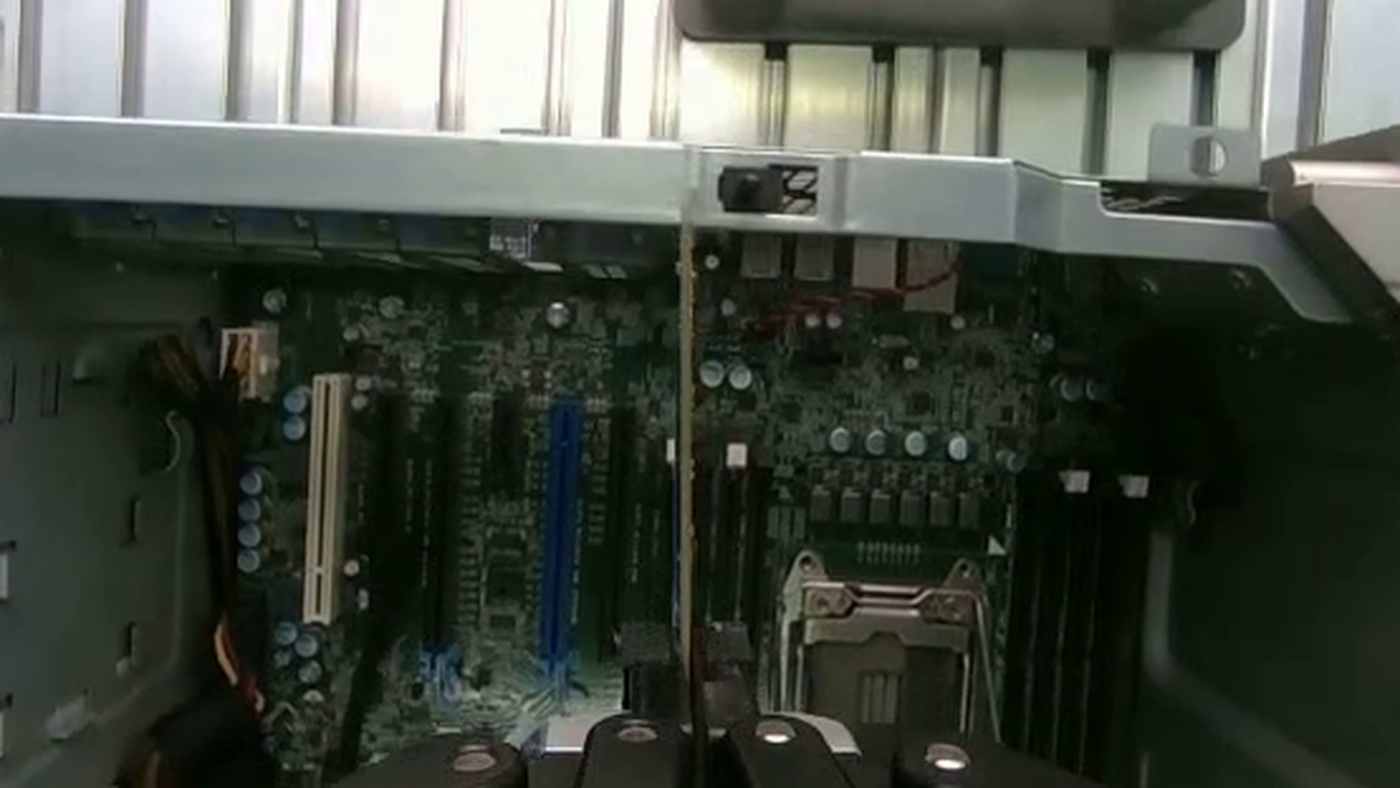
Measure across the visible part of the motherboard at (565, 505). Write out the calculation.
True size ≈ 27.5 cm
Edges: (238, 533), (1024, 467)
Size in the image = √((1024 − 238)² + (533 − 467)²) = 789 px
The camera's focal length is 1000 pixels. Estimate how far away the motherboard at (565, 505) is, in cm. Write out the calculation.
Distance from the camera = focal length × true size ÷ size in the image = 1000 × 27.5 ÷ 789 = 34.9 cm
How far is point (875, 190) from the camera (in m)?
0.200
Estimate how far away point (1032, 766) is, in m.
0.100
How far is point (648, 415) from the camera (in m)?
0.352
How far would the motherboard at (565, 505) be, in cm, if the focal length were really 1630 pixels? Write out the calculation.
Distance from the camera = focal length × true size ÷ size in the image = 1630 × 27.5 ÷ 789 = 56.8 cm
